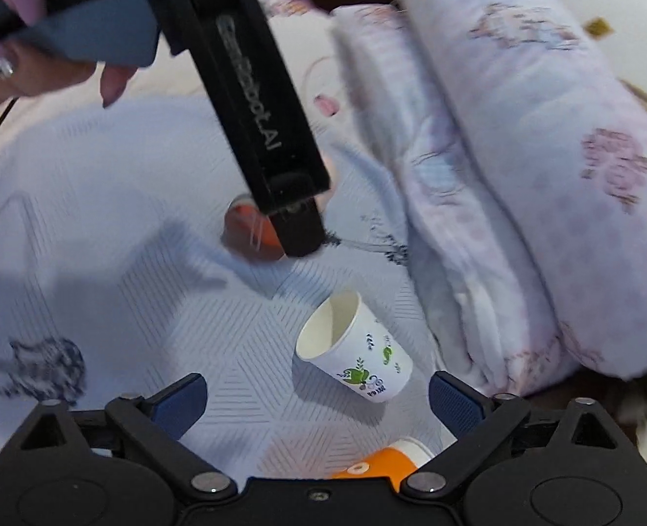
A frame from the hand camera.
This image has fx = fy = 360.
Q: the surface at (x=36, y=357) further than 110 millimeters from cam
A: Yes
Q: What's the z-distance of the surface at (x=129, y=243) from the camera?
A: Roughly 265 millimeters
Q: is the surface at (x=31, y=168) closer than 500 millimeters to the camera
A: Yes
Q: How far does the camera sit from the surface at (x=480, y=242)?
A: Roughly 404 millimeters
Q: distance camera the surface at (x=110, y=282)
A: Roughly 247 millimeters
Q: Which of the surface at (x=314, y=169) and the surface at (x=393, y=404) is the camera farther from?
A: The surface at (x=393, y=404)
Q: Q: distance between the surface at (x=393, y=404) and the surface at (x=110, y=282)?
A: Roughly 290 millimeters
